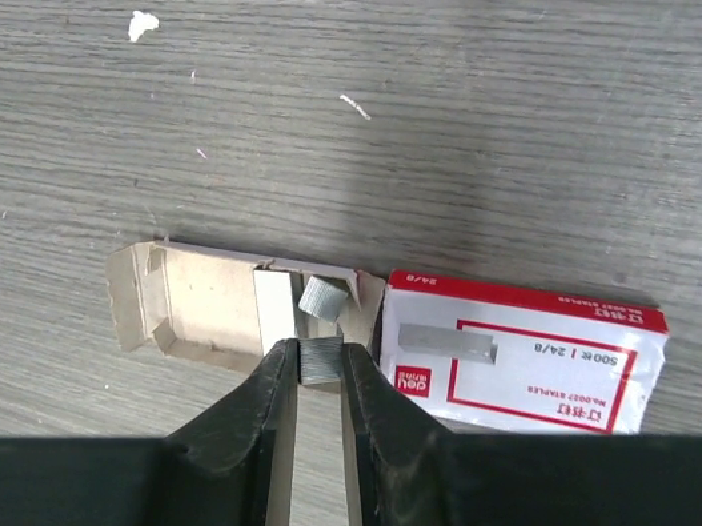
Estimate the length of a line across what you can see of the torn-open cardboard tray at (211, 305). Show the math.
Real size ≈ 8.5 cm
Opposite edges: (109, 292), (371, 331)
Apparent size = √((371 - 109)² + (331 - 292)²) = 265 px
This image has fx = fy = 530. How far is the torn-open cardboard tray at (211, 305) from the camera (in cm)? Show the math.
Depth = focal length · real size / apparent size = 530 · 8.5 / 265 = 17.0 cm
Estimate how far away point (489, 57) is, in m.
0.12
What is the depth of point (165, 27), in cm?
14.1
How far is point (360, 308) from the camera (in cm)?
15.4
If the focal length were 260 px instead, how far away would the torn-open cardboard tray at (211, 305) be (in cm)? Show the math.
Depth = focal length · real size / apparent size = 260 · 8.5 / 265 = 8.3 cm
